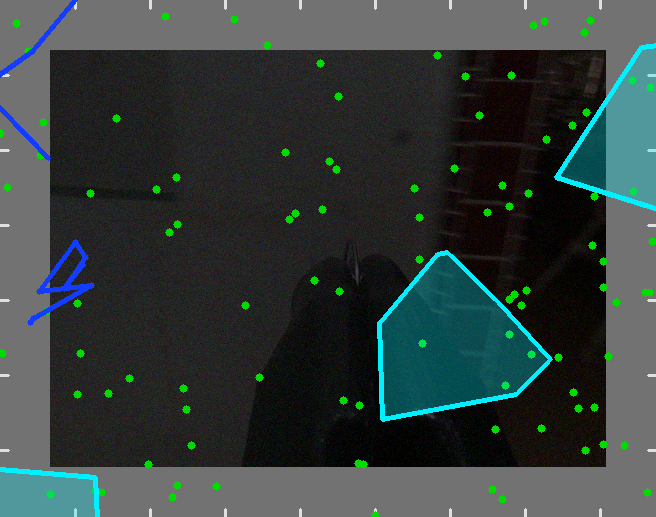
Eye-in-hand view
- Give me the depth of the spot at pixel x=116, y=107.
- Looks like 15.6 in.
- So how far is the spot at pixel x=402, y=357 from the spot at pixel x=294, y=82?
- Looks like 13.9 in.
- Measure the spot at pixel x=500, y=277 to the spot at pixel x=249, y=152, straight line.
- Roughly 10.2 in in a straight line.
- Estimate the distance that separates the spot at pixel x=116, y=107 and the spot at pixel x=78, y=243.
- They're about 6.2 in apart.
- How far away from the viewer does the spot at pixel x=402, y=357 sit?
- The depth is 2.5 in.
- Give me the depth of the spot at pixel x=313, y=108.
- Roughly 14.9 in.
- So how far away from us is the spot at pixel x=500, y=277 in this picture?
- Roughly 16.0 in.
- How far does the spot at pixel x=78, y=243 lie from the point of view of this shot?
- It's roughly 18.2 in from the lens.
